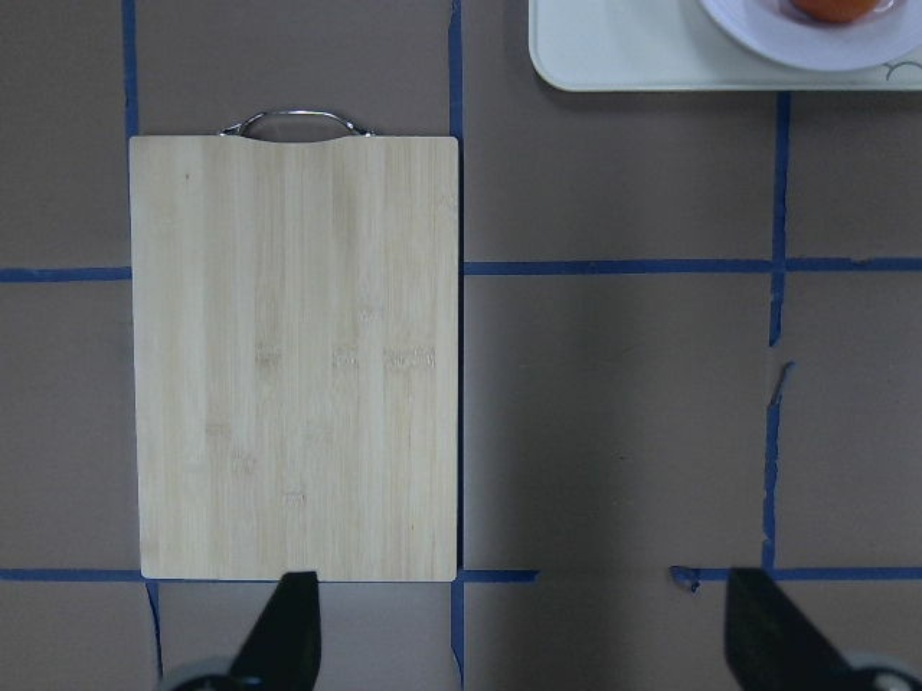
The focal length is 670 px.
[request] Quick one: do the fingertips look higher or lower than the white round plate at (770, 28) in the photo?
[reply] lower
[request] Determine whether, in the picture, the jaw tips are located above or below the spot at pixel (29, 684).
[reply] above
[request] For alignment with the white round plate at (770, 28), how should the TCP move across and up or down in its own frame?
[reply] right: 0.193 m and up: 0.241 m
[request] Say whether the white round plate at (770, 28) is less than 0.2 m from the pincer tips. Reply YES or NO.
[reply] NO
